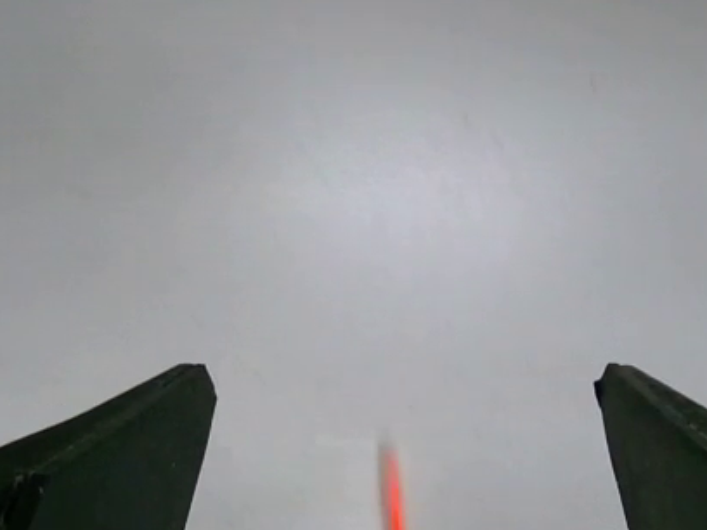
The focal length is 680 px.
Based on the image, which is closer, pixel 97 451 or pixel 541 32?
pixel 97 451

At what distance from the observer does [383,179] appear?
0.38 metres

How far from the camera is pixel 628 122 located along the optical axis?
1.360ft

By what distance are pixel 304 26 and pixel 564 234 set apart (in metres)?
0.19

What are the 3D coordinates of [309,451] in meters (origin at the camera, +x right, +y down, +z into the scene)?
(-0.023, 0.099, 0.359)

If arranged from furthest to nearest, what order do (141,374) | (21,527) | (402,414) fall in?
(402,414)
(141,374)
(21,527)

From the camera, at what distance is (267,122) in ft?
1.22

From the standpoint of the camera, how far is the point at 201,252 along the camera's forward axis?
35.8cm

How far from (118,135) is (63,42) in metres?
0.05

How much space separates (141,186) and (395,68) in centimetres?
15.1

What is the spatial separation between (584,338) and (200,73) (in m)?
0.26

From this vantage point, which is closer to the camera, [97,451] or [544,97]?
[97,451]

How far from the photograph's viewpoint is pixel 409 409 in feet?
1.22

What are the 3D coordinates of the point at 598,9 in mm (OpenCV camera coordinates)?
(154, -160, 417)

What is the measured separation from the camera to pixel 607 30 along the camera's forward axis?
417 millimetres

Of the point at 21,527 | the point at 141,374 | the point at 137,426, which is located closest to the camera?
the point at 21,527

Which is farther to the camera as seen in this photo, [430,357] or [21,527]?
[430,357]

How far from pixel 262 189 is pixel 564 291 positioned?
0.604 feet

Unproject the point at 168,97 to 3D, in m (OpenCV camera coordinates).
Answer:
(-0.093, -0.084, 0.362)

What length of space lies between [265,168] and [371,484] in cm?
17.8

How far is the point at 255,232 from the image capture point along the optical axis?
36.4cm

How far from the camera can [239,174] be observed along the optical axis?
0.36 metres

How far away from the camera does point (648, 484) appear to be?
113mm
